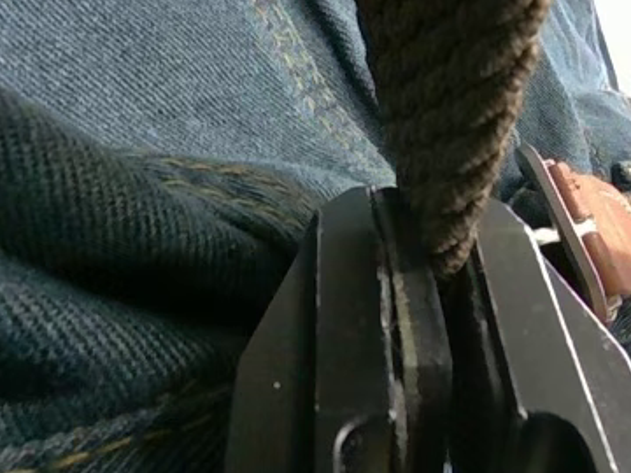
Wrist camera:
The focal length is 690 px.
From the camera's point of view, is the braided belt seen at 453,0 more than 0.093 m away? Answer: No.
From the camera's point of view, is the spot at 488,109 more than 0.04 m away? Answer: Yes.
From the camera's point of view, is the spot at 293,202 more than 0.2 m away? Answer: No.
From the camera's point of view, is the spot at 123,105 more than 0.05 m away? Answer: Yes.
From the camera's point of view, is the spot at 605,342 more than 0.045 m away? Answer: Yes.
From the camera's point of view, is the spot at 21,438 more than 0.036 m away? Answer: Yes.
